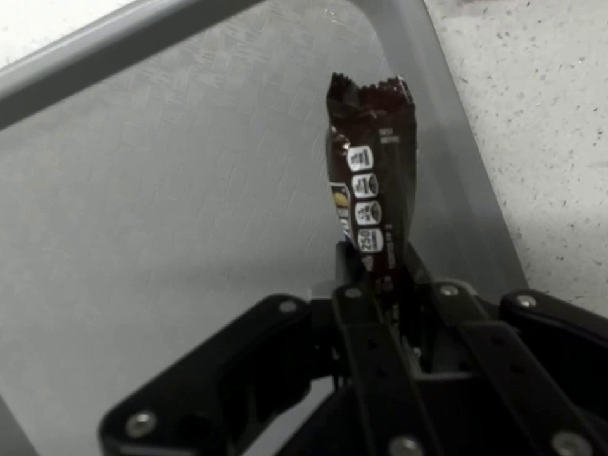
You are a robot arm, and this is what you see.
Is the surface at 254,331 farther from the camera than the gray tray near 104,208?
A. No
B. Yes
A

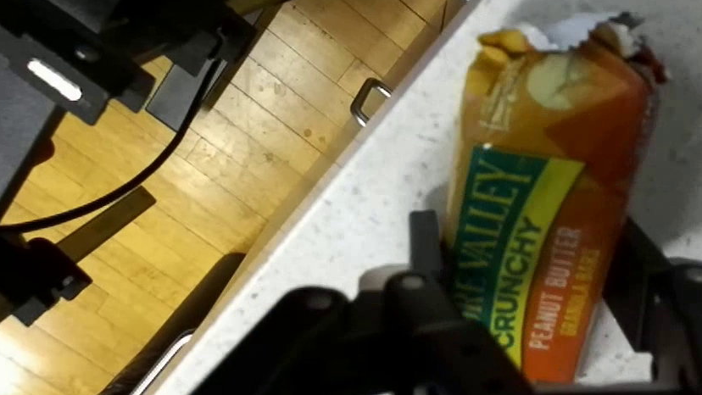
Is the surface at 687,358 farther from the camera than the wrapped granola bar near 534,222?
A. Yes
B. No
B

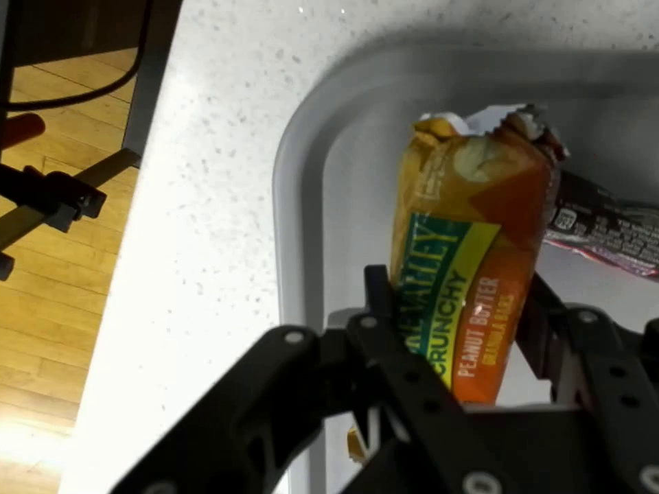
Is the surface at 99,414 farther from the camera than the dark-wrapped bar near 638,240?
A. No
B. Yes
B

